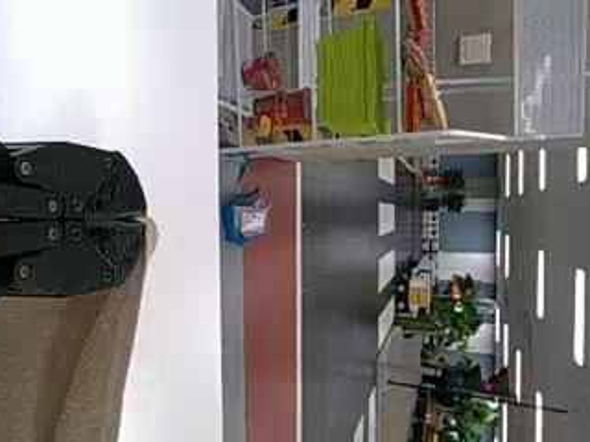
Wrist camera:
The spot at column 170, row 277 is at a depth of 407 mm.
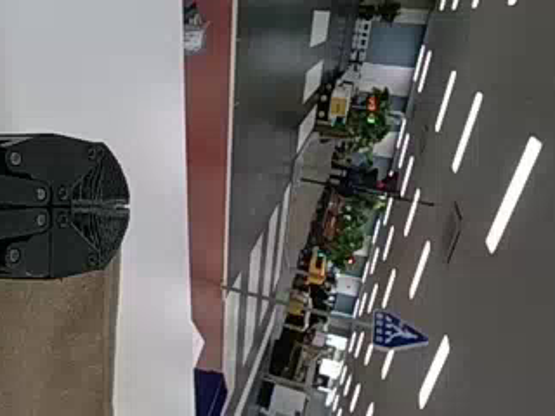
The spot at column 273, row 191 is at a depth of 5677 mm.
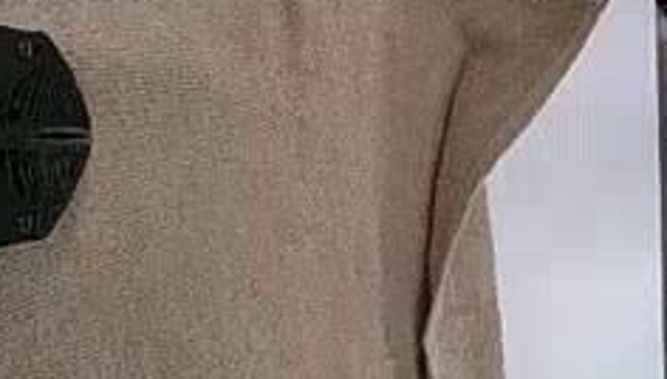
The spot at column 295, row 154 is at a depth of 289 mm.
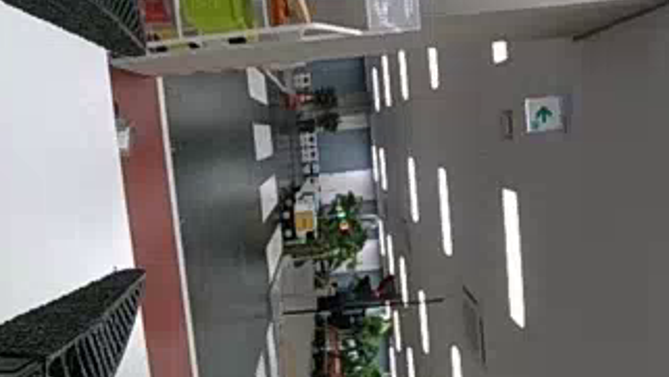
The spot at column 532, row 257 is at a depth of 3924 mm.
